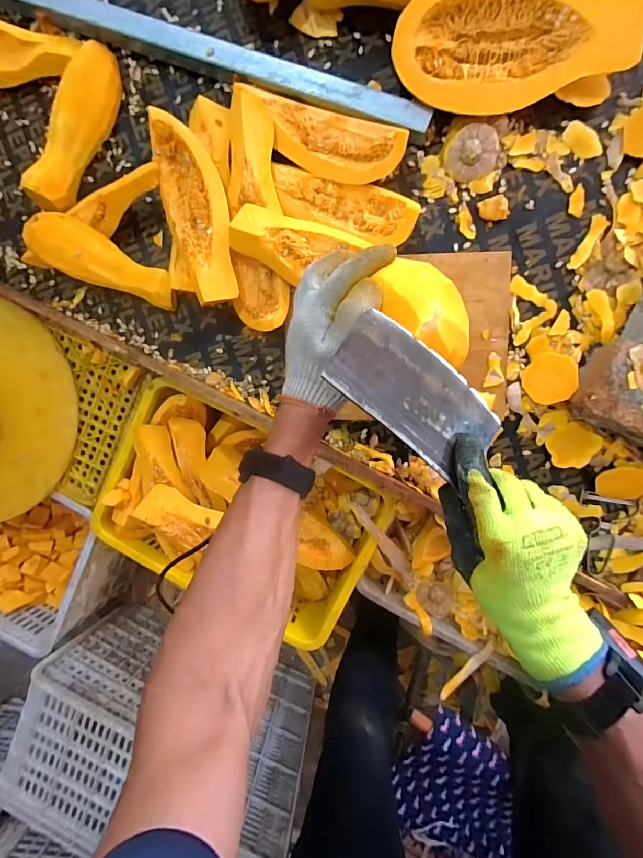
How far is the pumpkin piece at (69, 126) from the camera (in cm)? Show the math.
Endpoints: (108, 49), (45, 211)
Physical size ≈ 30.8 cm
Size in pixels = √((108 - 45)² + (211 - 49)²) = 174 px
Focal length ≈ 410 px
Depth = focal length × physical size / size in pixels = 410 × 30.8 / 174 = 72.6 cm
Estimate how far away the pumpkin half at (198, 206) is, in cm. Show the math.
Endpoints: (163, 110), (212, 304)
Physical size ≈ 32.0 cm
Size in pixels = √((212 - 163)² + (304 - 110)²) = 200 px
Depth = focal length × physical size / size in pixels = 410 × 32.0 / 200 = 65.6 cm
